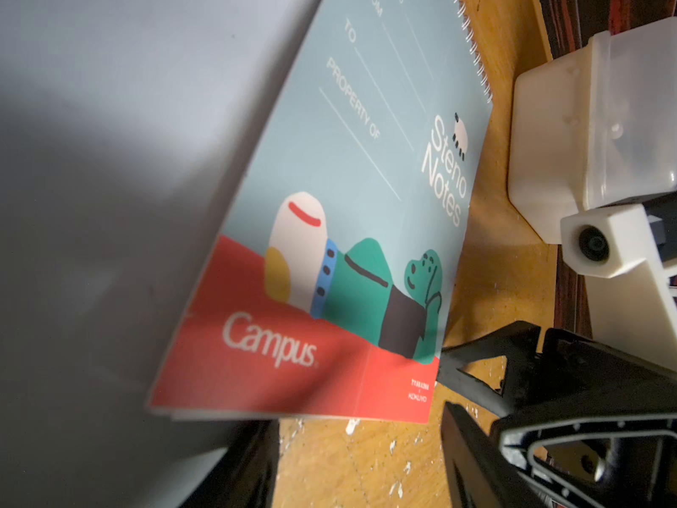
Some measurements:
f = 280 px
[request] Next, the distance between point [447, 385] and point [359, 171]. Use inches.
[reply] Roughly 6 inches in a straight line.
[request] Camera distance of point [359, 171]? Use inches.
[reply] It's roughly 4 inches from the lens.
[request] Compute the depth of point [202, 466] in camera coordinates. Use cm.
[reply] Point [202, 466] sits about 8 centimeters away.
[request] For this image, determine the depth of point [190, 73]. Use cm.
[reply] The depth is 7 centimeters.
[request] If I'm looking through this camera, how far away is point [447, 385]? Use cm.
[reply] Around 18 centimeters.
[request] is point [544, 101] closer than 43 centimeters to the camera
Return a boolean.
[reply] true
